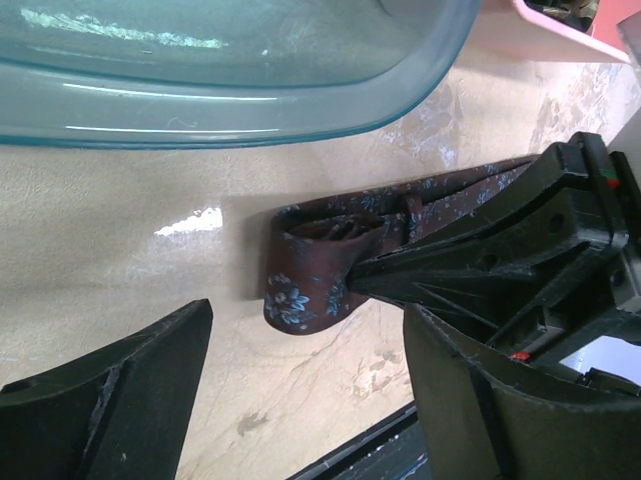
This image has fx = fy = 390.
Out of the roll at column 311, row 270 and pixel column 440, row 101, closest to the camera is the roll at column 311, row 270.
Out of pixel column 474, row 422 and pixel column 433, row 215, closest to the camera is pixel column 474, row 422.
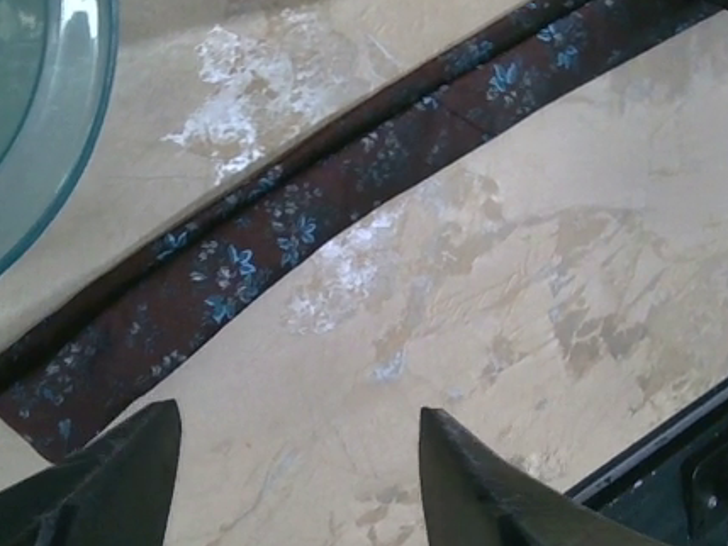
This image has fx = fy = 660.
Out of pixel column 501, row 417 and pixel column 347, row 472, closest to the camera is pixel column 347, row 472.
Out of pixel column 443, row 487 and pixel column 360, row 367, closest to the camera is pixel column 443, row 487.
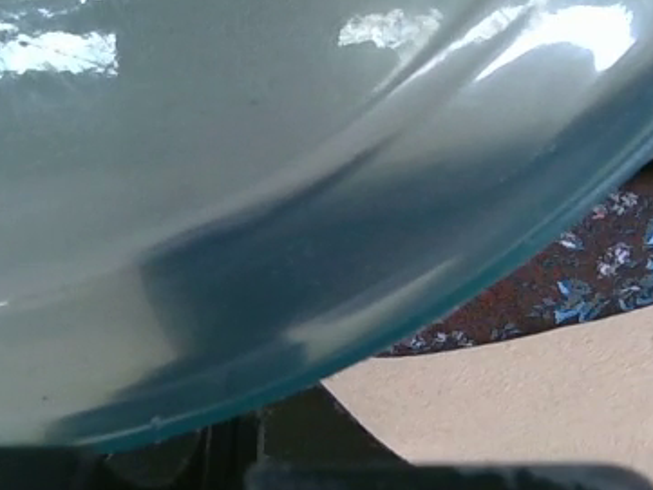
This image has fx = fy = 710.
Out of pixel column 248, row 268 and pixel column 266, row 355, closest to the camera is pixel column 266, row 355.
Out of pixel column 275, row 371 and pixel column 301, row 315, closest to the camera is pixel column 275, row 371.
